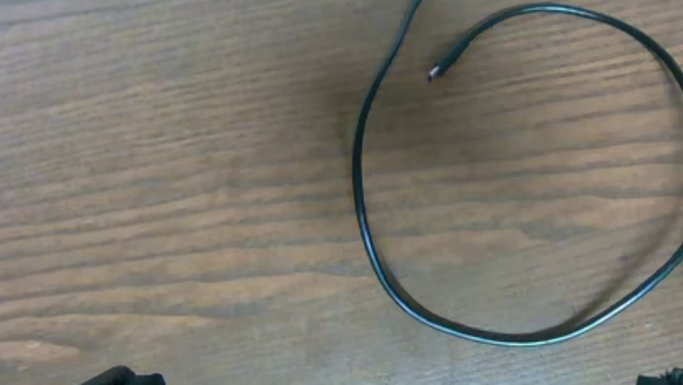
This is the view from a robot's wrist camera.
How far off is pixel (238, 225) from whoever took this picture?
Depth: 29.6 centimeters.
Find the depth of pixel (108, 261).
About 30.3 centimeters from the camera.
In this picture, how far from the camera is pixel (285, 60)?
The depth is 31.3 centimeters.
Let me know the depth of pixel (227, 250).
Looks like 29.4 centimeters.
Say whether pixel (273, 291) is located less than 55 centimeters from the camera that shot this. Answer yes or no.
Yes.
